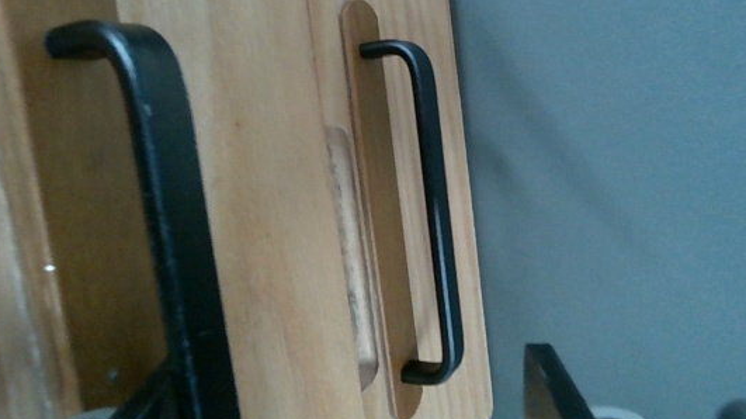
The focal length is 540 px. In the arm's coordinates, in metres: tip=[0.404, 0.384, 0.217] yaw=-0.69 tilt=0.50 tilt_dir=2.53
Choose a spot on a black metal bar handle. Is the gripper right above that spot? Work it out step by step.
Black metal bar handle: pixel (144, 62)
Spot straight below the gripper: (549, 193)
Offset right in the image: about -0.023 m
Offset up in the image: about 0.082 m
Image right, in the arm's axes = (cos(yaw), sin(yaw)) = (cos(-0.69), sin(-0.69)) = (0.771, -0.637)
Image up, in the arm's axes = (-sin(yaw), cos(yaw)) = (0.637, 0.771)
Move = offset right * image right + offset up * image up = -0.023 * (0.771, -0.637) + 0.082 * (0.637, 0.771) = (0.035, 0.078) m
Target = tip + move = (0.404, 0.384) + (0.035, 0.078) = (0.439, 0.462) m
Distance to move = sqrt(0.035^2 + 0.078^2) = 0.085 m
Lined up (within 0.02 m)? 0.085 >= 0.02, so no
